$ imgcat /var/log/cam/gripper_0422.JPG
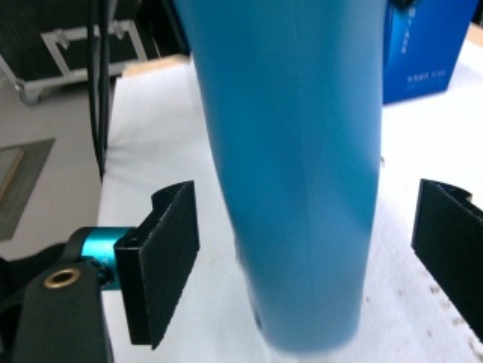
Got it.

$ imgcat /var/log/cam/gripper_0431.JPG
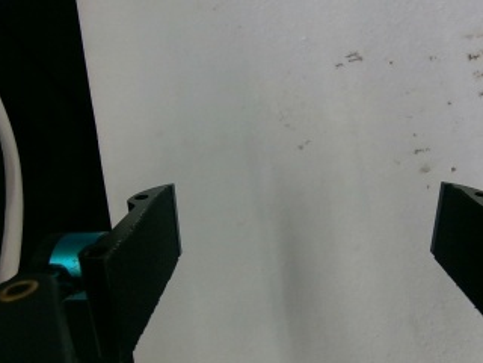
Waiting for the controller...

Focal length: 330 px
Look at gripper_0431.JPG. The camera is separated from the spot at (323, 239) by 179 millimeters.
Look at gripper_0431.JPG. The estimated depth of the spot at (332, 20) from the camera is 190 millimeters.
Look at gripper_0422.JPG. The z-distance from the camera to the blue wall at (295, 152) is 91 millimeters.
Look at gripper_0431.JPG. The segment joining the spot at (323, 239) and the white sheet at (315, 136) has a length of 58 millimeters.
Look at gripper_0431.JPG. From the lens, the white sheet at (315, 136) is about 186 millimeters away.
